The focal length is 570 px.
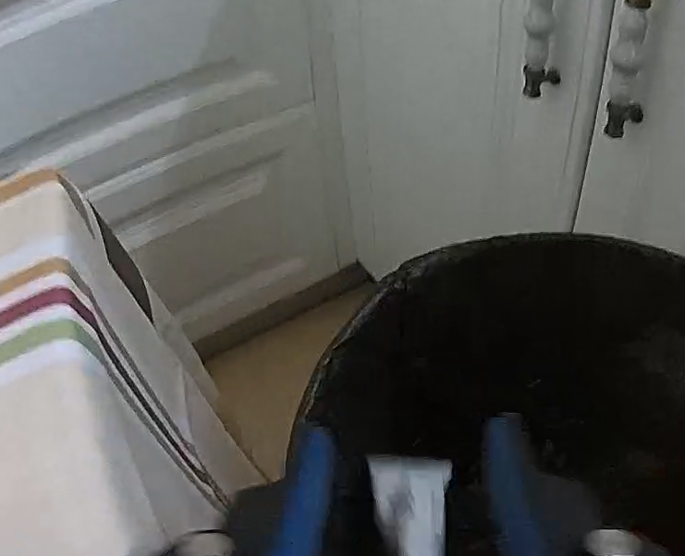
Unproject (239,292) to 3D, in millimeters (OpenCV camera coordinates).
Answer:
(-158, 21, 864)

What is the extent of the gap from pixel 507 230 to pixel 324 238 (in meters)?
0.40

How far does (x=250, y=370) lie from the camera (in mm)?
919

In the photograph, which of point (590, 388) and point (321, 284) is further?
point (321, 284)

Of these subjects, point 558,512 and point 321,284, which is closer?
point 558,512

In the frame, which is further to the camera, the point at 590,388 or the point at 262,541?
the point at 590,388

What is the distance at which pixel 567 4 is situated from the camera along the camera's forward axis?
0.34m

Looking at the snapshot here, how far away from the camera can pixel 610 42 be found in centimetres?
31.7

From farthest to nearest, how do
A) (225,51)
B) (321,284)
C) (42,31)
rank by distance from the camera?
(321,284) → (225,51) → (42,31)

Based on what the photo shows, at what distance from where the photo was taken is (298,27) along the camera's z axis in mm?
641

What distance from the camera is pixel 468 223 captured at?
58.5cm

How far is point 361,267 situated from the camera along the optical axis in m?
0.97

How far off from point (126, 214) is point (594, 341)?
0.57 meters

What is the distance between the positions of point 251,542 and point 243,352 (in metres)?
0.88

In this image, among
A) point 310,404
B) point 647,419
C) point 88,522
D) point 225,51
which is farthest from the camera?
point 225,51

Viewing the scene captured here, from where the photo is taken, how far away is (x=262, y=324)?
939mm

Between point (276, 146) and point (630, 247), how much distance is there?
0.54 meters

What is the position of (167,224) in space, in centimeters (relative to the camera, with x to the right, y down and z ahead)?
(-23.2, -7.1, 72.4)

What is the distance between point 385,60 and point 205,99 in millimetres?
218

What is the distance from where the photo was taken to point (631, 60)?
0.29 meters

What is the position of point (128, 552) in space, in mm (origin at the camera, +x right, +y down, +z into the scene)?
(-59, 72, 131)

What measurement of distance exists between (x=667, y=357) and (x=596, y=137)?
173mm

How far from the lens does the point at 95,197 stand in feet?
2.11
